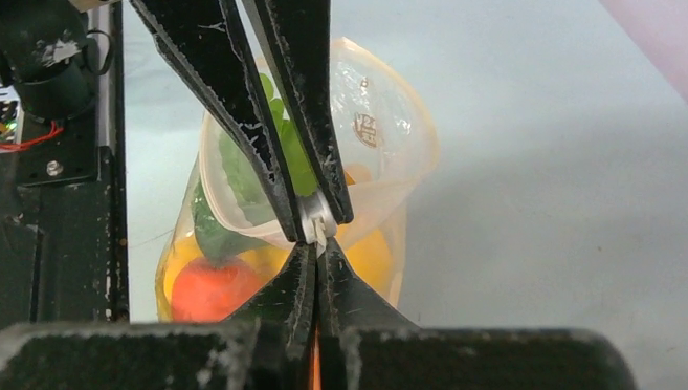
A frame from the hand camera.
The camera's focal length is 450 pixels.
Depth of the spot at (128, 192) from the viewer? approx. 425 millimetres
Range to the spot at (372, 120)? approx. 214 millimetres
How much distance separates the camera from the spot at (109, 159)? approx. 433 millimetres
Estimate depth: the spot at (341, 13). approx. 616 millimetres
